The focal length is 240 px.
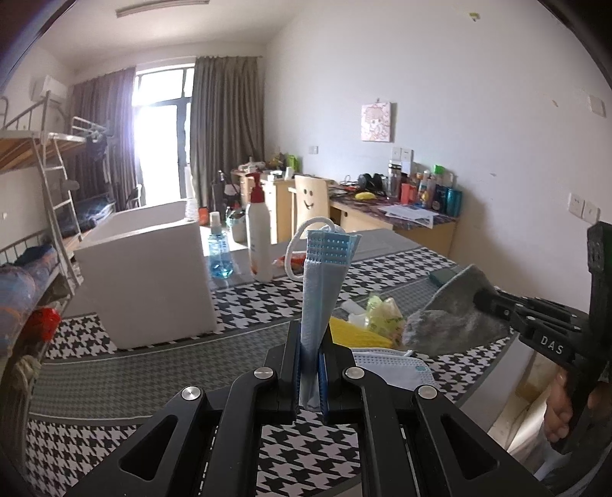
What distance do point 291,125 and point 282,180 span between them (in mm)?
1242

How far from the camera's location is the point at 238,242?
101.76 inches

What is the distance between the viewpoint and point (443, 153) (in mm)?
1049

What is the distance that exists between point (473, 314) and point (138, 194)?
307.4cm

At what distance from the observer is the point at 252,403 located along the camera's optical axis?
0.061 metres

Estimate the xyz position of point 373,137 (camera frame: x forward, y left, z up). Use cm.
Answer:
(146.8, -47.3, 92.3)

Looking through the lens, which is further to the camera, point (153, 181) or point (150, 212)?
point (153, 181)

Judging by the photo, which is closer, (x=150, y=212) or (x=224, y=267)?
(x=150, y=212)

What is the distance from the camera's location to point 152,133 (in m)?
2.619

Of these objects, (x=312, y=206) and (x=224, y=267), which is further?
(x=312, y=206)

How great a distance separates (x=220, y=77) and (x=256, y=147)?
1.395 meters

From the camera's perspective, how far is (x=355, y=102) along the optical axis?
1.515 meters

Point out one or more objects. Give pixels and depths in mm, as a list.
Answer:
- white open box (149, 275): 231 mm
- folded blue face mask (323, 283): 82 mm
- yellow-green wrapper (382, 311): 288 mm
- blue spray bottle (220, 249): 423 mm

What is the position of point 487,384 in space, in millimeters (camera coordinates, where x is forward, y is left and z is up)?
(213, -238, -157)

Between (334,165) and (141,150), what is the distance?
300.4 cm

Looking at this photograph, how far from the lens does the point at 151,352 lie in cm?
25.5

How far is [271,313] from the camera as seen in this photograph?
1.157ft

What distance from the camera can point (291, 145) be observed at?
8.556 feet
